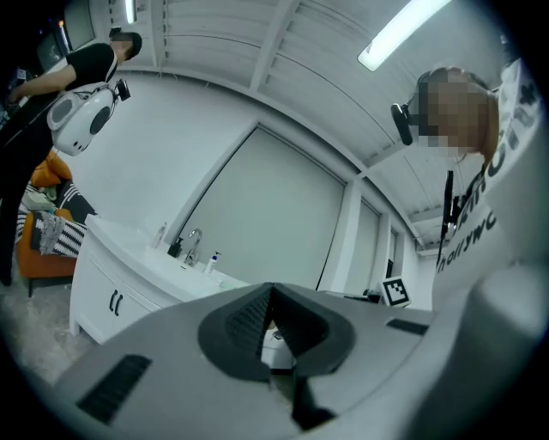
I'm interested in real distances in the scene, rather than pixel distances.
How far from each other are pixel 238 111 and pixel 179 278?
180.3 centimetres

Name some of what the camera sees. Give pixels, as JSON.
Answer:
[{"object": "vanity", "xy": [112, 275]}]

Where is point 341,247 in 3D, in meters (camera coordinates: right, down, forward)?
(0.784, 0.305, 1.375)

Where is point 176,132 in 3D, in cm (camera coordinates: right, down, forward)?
(-99.4, -89.8, 98.6)

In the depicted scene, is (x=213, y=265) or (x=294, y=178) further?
(x=294, y=178)

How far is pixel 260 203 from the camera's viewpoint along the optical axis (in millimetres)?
1316

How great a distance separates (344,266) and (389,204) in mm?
1655

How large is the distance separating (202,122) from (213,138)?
29.4 cm

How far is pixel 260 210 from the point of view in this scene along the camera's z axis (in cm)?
130.0

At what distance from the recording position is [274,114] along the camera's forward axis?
57.07 inches

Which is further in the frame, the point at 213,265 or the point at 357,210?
the point at 357,210

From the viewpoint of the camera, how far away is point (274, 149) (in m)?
1.532

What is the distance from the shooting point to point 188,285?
488mm

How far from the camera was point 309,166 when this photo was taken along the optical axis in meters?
1.663

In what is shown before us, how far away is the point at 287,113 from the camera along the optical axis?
4.466 feet

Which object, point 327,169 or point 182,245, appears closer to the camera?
point 182,245

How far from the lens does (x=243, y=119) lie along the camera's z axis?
50.45 inches

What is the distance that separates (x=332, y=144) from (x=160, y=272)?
206.6 cm
